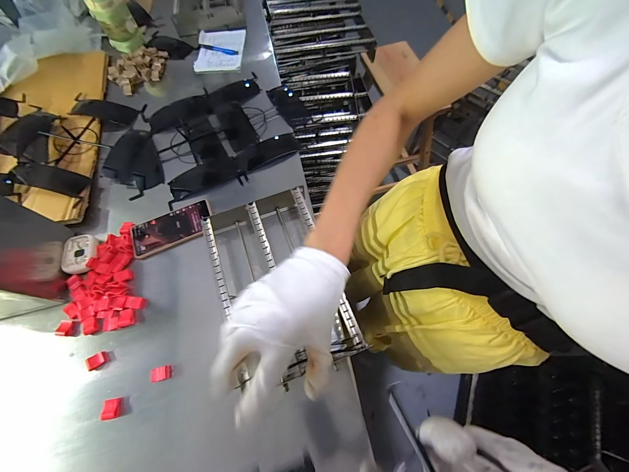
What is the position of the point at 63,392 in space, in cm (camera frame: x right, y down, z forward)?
(-41.5, 25.9, 44.4)

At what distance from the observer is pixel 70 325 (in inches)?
19.00

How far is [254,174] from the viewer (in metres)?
0.60

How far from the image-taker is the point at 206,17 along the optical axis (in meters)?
0.80

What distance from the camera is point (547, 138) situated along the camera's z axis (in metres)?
0.16

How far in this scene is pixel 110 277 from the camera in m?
0.51

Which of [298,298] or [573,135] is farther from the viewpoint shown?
[298,298]

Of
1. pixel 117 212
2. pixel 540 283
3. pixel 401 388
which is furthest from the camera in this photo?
pixel 401 388

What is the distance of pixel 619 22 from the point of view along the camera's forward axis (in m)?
0.14

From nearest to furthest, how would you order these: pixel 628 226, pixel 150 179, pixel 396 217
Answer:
pixel 628 226 < pixel 396 217 < pixel 150 179

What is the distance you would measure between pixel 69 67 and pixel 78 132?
0.930 ft

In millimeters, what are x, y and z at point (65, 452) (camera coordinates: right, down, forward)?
(-379, 329, 409)

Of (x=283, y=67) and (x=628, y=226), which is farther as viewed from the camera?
(x=283, y=67)

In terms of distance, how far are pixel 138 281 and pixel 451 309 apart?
539 millimetres

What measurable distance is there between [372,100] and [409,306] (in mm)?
933

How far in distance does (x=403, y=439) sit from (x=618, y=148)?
1219 millimetres

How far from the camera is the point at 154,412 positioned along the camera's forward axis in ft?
1.41

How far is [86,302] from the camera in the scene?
1.601 feet

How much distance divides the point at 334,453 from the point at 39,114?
1059mm

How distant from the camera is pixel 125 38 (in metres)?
0.78

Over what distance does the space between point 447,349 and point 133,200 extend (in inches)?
26.38

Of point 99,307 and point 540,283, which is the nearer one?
point 540,283

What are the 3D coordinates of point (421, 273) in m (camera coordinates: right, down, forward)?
(0.145, 0.051, 0.366)
